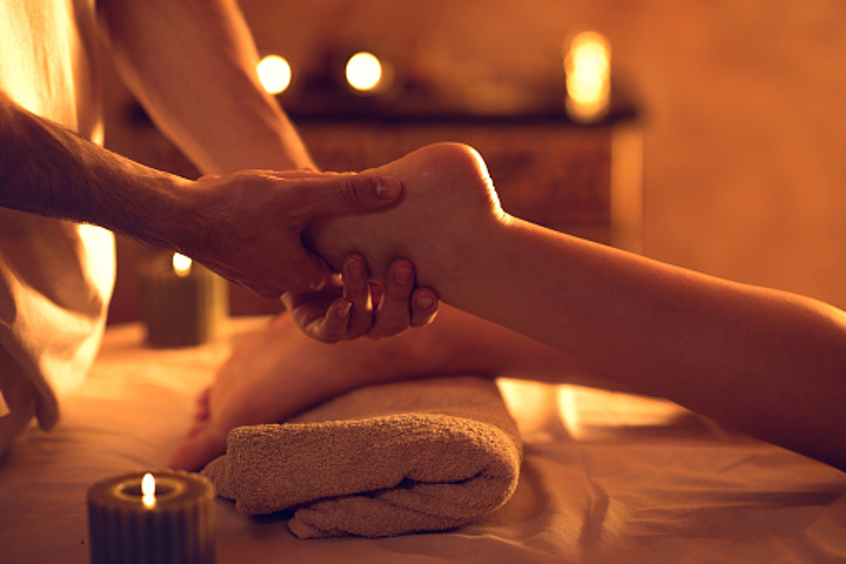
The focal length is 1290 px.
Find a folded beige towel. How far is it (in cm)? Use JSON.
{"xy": [380, 460], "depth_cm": 103.3}
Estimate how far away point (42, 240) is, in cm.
118.8
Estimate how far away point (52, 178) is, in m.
1.044
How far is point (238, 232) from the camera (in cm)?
116.2
